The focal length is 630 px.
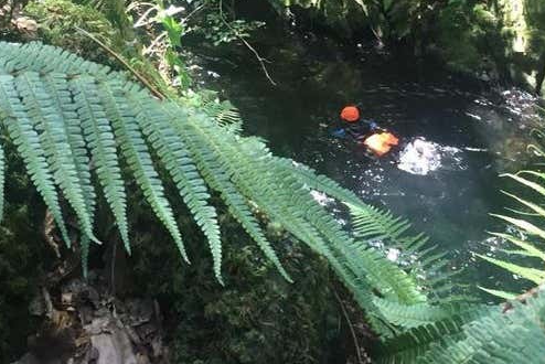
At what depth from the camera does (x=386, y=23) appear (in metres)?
7.90

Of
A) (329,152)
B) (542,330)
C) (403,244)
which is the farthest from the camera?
(329,152)

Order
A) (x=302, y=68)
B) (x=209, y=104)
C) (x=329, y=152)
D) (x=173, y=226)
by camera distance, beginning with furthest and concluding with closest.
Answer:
(x=302, y=68)
(x=329, y=152)
(x=209, y=104)
(x=173, y=226)

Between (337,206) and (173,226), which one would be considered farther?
(337,206)

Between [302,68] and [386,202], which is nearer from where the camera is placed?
[386,202]

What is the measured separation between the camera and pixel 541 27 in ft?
21.6

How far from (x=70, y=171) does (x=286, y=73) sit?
21.1ft

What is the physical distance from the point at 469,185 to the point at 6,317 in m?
4.56

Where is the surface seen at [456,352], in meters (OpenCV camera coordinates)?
(0.39, 0.36, 1.32)

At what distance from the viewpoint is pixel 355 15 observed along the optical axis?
8.07 metres

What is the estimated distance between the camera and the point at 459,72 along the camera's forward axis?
7.24 m

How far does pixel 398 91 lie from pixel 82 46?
204 inches

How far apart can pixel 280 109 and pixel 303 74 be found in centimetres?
100

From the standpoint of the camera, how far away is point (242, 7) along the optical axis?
903 centimetres

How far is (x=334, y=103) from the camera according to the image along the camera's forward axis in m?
6.98

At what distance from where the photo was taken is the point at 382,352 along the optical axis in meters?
1.72

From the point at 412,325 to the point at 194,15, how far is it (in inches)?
276

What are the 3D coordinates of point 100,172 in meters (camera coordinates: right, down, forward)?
(-0.38, -0.02, 1.45)

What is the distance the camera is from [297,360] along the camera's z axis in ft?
5.82

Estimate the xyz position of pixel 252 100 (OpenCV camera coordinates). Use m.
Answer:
(-0.22, -0.88, 6.97)

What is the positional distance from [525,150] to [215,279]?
193 inches

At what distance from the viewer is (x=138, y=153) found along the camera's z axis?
151cm

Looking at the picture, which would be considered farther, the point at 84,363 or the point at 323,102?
the point at 323,102
